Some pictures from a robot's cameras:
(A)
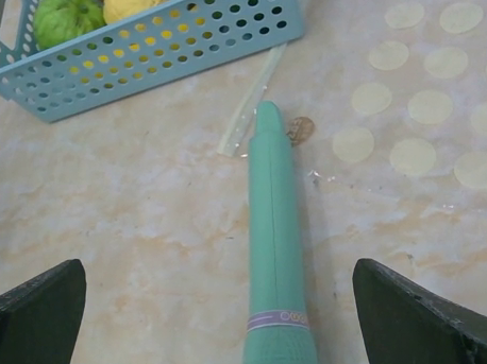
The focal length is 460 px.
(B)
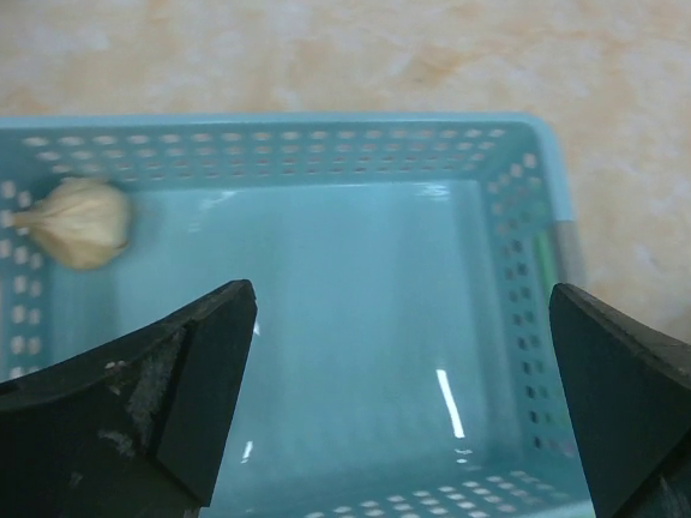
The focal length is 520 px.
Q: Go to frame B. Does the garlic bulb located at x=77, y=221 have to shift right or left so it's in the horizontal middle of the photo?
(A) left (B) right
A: B
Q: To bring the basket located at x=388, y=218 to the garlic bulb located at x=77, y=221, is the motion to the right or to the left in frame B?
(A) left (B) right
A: A
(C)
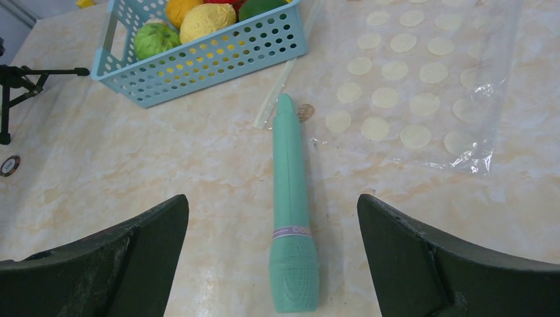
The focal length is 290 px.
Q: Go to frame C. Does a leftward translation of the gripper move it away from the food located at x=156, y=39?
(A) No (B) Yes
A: A
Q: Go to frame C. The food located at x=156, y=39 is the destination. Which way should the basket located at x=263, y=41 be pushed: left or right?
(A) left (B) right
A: A
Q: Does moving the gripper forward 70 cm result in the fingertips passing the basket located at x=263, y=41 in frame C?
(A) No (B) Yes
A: B
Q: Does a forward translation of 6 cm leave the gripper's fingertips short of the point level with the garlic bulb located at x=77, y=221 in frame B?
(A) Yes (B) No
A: A
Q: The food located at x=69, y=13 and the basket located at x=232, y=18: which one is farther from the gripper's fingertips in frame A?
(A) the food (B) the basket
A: A
